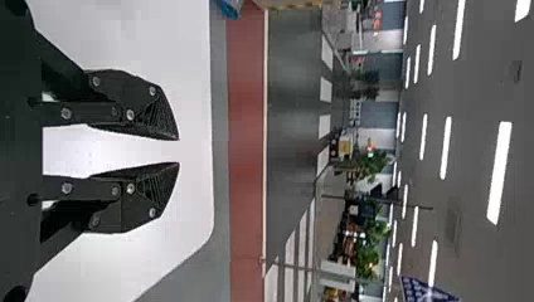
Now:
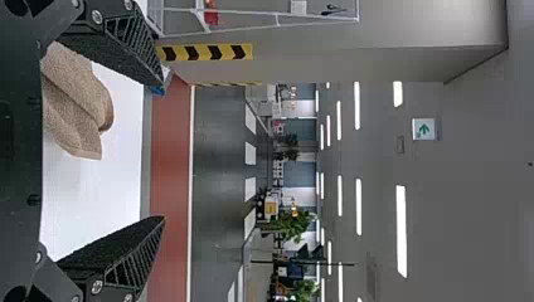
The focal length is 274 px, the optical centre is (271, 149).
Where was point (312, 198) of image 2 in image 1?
[391, 140]
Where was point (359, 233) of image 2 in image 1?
[443, 177]
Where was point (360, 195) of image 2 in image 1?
[449, 136]
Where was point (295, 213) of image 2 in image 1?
[370, 153]
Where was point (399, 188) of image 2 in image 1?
[504, 124]
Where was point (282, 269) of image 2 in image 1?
[354, 208]
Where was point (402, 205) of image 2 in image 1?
[504, 145]
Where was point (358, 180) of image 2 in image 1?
[448, 118]
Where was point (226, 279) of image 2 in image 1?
[298, 208]
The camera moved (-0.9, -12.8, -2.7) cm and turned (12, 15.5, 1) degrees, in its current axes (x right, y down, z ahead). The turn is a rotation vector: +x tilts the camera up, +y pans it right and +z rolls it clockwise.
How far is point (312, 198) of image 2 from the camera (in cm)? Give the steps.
Same point in image 1: (391, 140)
Lens distortion: small
Without the rotation = (391, 140) rotated by (-12, -15.5, -1) degrees = (311, 195)
Shift in y = 195 - 198 = -3 px, too small to triangulate
Estimated depth: about 1192.9 cm
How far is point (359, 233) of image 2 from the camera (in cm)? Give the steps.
Same point in image 1: (443, 177)
Lens distortion: small
Without the rotation = (443, 177) rotated by (-12, -15.5, -1) degrees = (358, 228)
Shift in y = 228 - 233 = -5 px, too small to triangulate
Estimated depth: about 619.9 cm
